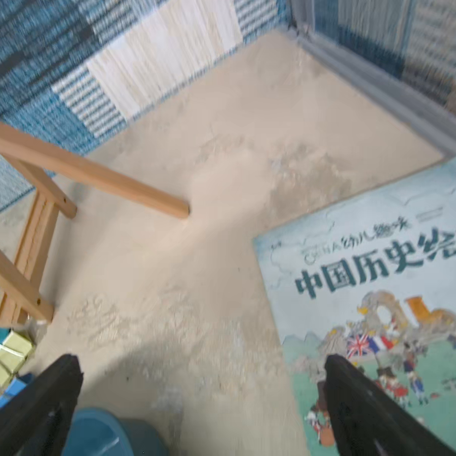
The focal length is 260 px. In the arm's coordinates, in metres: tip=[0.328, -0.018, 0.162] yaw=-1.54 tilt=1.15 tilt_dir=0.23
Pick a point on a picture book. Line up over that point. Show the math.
Picture book: at (432, 295)
Where the gripper would land: (274, 405)
Gap right in the picture ~ 0.124 m
Gap up in the picture ~ 0.058 m
Picture right, in the arm's axes = (cos(yaw), sin(yaw)) = (cos(-1.54), sin(-1.54)) = (0.031, -1.000)
Picture up, in the arm's axes = (-sin(yaw), cos(yaw)) = (1.000, 0.031)
Move = gap right * picture right + gap up * picture up = 0.124 * (0.031, -1.000) + 0.058 * (1.000, 0.031) = (0.062, -0.122) m
New position = tip + move = (0.328, -0.018) + (0.062, -0.122) = (0.390, -0.140) m
Length of the move = sqrt(0.062**2 + (-0.122)**2) = 0.137 m
Lined up before moving (within 0.02 m)? 0.137 >= 0.02, so no
